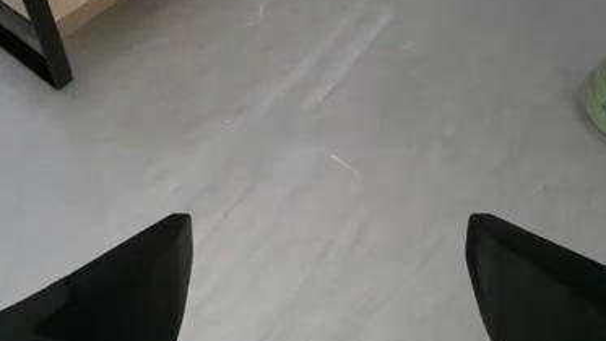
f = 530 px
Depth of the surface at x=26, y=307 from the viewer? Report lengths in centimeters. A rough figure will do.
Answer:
I'd say 7 centimeters.
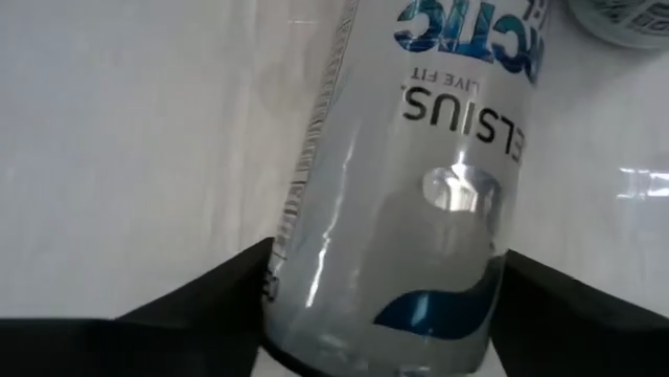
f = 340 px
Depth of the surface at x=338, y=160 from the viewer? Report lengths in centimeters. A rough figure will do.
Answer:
I'd say 8 centimeters.
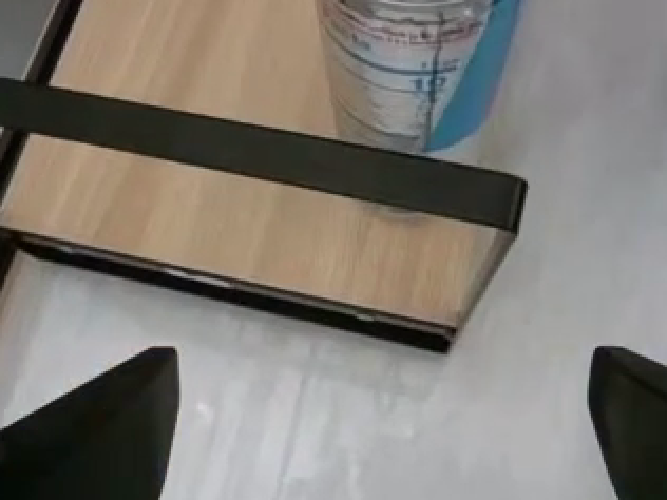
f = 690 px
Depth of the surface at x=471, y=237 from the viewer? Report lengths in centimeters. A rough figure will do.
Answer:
I'd say 26 centimeters.
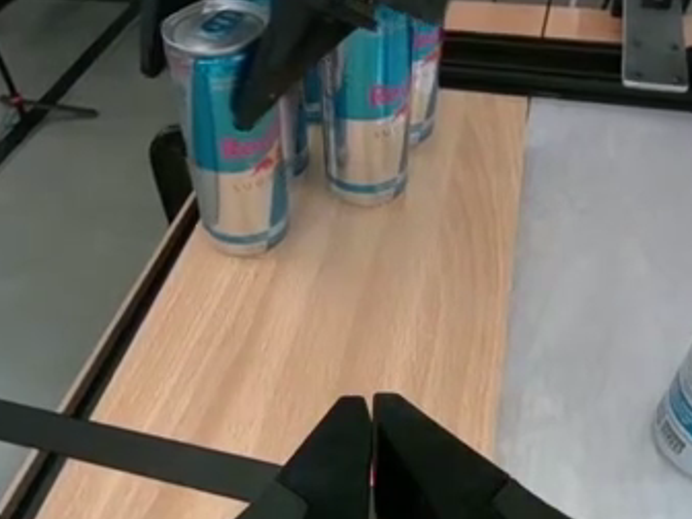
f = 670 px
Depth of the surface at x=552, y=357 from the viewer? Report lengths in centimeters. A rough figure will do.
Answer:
I'd say 40 centimeters.
